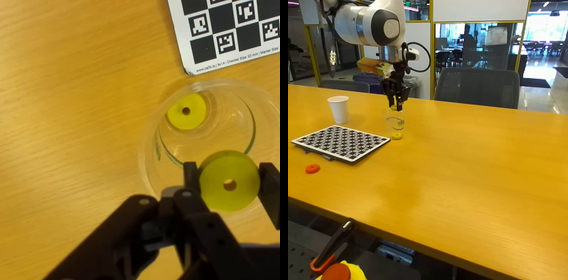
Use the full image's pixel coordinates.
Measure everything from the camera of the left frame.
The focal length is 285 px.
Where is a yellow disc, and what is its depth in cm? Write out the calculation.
Location: (234, 196)
Edges: (224, 150), (234, 211)
Apparent size = sqrt((234 - 224)^2 + (211 - 150)^2) = 62 px
Actual size ≈ 3.7 cm
Depth = focal length * actual size / apparent size = 285 * 3.7 / 62 = 17.0 cm
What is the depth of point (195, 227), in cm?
9.5
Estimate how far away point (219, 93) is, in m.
0.268
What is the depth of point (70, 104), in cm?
25.7
